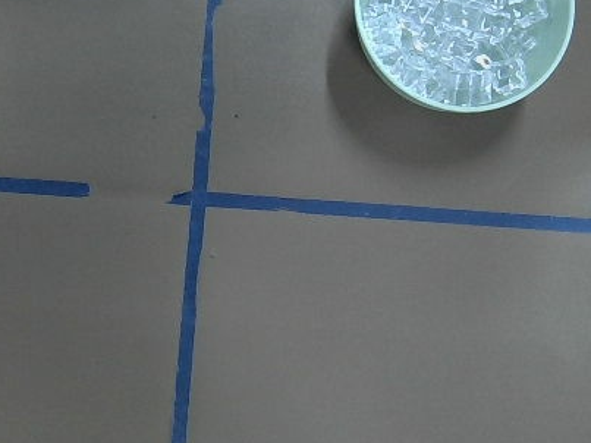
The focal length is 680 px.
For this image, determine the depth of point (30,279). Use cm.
Estimated at 43.4 centimetres.
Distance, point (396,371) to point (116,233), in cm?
Close to 20.6 centimetres.
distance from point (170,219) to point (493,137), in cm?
Straight line: 22.5 centimetres.
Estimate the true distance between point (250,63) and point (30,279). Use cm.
Close to 20.3 centimetres.
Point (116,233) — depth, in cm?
I'd estimate 44.1 centimetres.
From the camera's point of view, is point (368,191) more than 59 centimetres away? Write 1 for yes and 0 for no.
0
